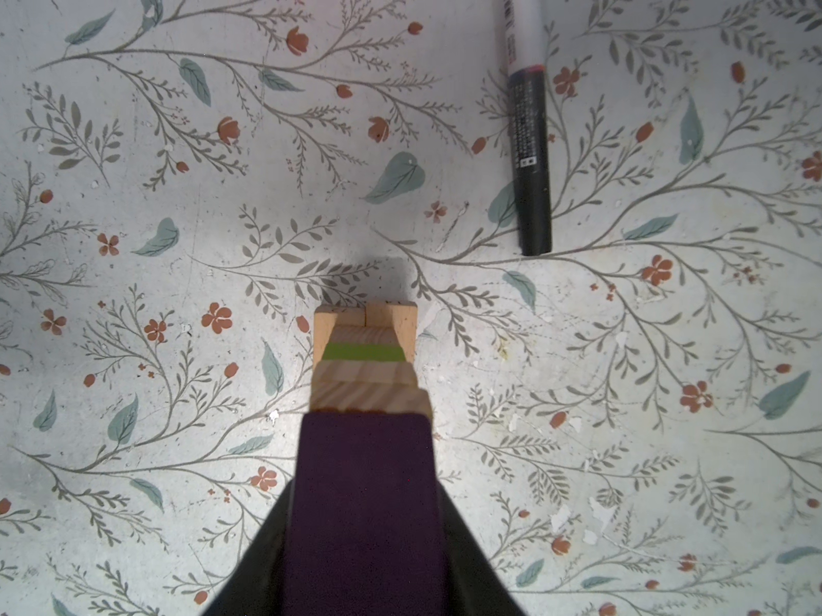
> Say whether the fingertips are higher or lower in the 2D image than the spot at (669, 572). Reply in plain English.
In the 2D image, the fingertips appear higher than the spot at (669, 572).
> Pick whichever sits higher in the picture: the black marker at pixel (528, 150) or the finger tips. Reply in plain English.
In the picture, the black marker at pixel (528, 150) appears higher than the finger tips.
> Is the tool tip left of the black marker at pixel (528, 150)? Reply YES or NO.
YES
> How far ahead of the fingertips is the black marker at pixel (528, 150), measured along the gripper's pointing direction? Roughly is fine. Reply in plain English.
12 cm forward.
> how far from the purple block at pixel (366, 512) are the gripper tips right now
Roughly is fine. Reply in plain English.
It's 3 cm.
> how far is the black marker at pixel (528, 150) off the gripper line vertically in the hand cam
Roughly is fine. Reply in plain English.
You need 7 cm up.
